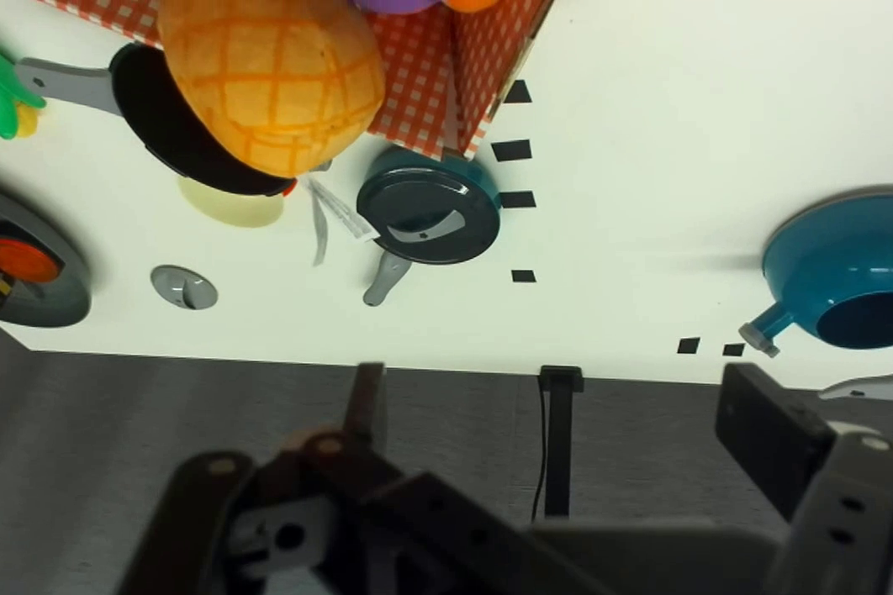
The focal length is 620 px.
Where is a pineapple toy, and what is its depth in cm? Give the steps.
Position in the image: (276, 61)
Edges: (179, 88), (383, 88)
Span in pixels = 383 - 179 = 204 px
Physical span ≈ 8.2 cm
Distance = focal length × physical span / span in pixels = 620 × 8.2 / 204 = 24.9 cm
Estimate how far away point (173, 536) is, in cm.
9.1
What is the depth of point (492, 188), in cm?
46.9
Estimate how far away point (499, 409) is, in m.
1.120
